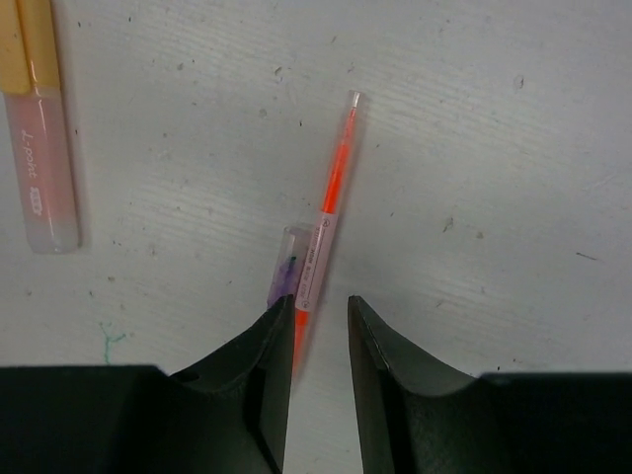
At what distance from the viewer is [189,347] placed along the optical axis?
20.6cm

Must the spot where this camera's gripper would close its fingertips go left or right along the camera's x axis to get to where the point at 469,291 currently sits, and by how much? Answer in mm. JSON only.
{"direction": "right", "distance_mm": 70}

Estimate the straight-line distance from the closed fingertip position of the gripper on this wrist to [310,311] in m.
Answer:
0.044

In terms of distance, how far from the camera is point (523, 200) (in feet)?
0.556

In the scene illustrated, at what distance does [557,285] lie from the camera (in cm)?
17.7

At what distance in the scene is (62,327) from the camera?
8.30 inches

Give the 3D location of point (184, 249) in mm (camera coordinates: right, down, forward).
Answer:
(-69, 3, 192)

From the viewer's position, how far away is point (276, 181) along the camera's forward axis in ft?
0.587

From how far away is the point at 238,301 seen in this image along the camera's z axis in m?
0.195

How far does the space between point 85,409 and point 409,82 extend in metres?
0.164

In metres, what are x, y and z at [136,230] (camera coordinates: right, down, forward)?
(-0.093, -0.006, 0.192)

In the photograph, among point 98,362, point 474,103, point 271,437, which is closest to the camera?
point 271,437

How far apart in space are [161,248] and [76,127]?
2.70 inches

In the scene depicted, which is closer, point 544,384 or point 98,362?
point 544,384

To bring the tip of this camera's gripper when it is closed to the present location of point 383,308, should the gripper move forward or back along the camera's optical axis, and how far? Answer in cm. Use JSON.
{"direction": "forward", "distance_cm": 3.9}

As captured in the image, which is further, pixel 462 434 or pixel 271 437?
pixel 271 437

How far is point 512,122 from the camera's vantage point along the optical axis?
0.162 meters

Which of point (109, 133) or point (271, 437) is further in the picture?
point (109, 133)

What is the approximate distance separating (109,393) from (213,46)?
169mm

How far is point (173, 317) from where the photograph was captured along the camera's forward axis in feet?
0.662

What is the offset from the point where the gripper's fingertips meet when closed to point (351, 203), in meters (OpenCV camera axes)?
(0.014, -0.036, 0.028)

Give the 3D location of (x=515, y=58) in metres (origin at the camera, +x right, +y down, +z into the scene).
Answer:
(0.078, -0.075, 0.156)

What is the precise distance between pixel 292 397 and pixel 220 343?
0.157 ft

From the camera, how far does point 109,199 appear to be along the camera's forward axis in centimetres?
18.9

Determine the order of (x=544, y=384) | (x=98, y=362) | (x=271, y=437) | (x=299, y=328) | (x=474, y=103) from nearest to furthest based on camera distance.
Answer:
(x=544, y=384)
(x=271, y=437)
(x=474, y=103)
(x=299, y=328)
(x=98, y=362)

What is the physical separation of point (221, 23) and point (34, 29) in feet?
0.257

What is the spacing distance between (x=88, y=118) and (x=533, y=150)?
0.202 m
